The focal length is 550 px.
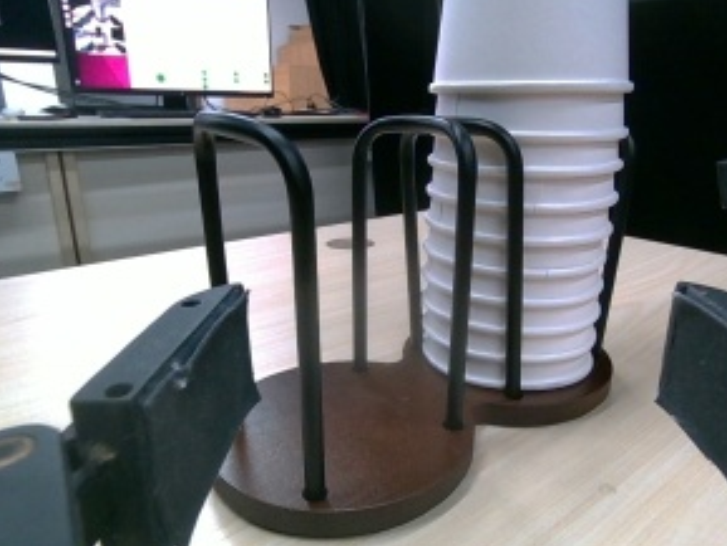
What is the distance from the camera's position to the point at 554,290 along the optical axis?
0.740ft

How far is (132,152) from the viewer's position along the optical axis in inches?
55.40

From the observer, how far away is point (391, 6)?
1.45m

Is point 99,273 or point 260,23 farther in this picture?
point 260,23

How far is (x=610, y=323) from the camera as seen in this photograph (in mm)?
339

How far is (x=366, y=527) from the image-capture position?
0.17 metres

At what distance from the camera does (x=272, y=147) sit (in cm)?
14.3

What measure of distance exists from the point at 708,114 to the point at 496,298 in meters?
0.67

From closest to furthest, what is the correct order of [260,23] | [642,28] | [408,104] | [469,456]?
1. [469,456]
2. [642,28]
3. [408,104]
4. [260,23]

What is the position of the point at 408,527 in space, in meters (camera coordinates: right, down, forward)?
(0.015, 0.085, 0.180)

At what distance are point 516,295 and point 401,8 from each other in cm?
139.4

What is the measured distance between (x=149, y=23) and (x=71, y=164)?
555 mm

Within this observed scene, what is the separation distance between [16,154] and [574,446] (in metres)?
1.40

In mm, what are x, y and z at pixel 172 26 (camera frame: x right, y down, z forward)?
(-567, -736, 1666)

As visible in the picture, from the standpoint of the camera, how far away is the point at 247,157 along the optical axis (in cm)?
159.8

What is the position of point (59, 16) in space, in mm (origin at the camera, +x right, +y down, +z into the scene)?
(-817, -691, 1521)

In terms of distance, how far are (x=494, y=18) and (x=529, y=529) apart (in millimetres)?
186

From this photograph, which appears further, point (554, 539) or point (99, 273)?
point (99, 273)

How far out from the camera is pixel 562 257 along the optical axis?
222 millimetres

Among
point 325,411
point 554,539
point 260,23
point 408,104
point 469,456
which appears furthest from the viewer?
point 260,23

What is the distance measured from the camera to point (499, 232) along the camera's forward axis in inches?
8.72

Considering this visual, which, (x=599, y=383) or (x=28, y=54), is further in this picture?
(x=28, y=54)

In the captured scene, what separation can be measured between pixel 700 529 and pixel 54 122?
57.56 inches
